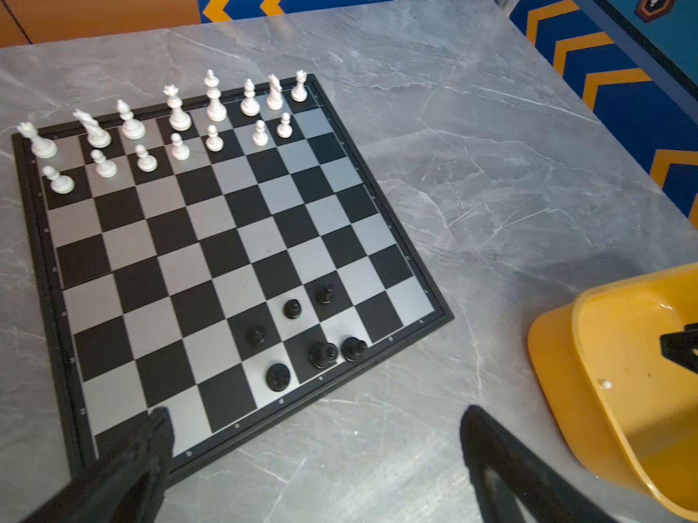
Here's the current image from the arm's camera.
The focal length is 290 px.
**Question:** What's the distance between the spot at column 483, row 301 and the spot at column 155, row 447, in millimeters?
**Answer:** 324 millimetres.

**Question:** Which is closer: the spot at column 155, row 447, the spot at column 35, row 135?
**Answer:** The spot at column 155, row 447.

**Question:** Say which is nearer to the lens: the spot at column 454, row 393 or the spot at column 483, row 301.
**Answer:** The spot at column 454, row 393.

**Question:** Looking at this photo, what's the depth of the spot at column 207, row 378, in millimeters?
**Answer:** 219 millimetres.

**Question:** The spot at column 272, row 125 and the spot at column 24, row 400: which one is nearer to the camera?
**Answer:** The spot at column 24, row 400.

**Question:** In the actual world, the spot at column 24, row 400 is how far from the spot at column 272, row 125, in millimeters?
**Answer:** 312 millimetres.

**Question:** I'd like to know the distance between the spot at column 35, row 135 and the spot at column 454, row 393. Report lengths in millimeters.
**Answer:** 435 millimetres.

